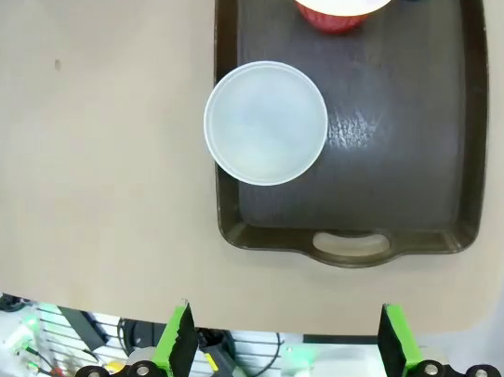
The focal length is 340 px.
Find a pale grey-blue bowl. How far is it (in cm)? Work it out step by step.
Position in the image: (266, 123)
Endpoints: (265, 61), (265, 186)
Apparent size = 186 − 61 = 125 px
Real size ≈ 11.9 cm
Distance = focal length × real size / apparent size = 340 × 11.9 / 125 = 32.4 cm
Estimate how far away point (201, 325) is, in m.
0.42
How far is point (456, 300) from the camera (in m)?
0.38
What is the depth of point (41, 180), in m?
0.39
